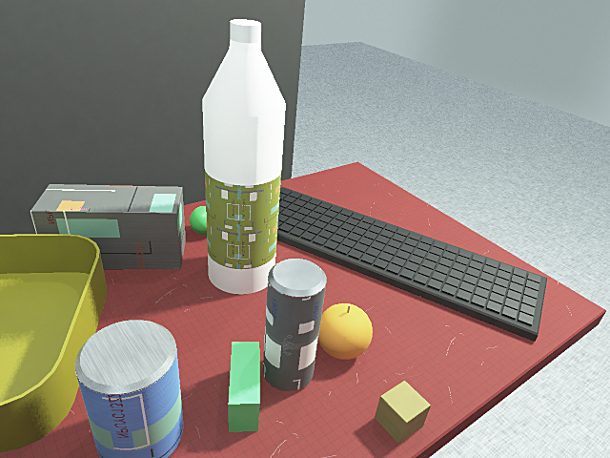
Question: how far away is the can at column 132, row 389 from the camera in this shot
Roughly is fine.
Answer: 34 centimetres

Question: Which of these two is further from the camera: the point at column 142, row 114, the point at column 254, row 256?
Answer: the point at column 142, row 114

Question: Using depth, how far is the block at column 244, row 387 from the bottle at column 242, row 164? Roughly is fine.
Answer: 22 centimetres

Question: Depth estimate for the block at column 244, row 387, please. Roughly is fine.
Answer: 42 centimetres

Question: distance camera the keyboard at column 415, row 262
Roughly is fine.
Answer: 65 centimetres

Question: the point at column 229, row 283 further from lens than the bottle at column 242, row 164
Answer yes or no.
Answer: yes

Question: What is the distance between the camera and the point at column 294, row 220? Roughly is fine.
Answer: 71 centimetres

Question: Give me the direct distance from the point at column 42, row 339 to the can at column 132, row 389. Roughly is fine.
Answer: 23 centimetres

